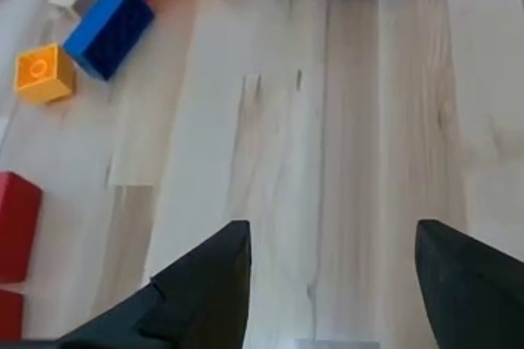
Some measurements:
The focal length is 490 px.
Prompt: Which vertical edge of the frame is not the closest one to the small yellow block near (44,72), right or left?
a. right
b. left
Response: a. right

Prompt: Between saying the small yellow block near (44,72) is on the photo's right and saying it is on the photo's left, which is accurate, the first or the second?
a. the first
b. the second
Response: b. the second

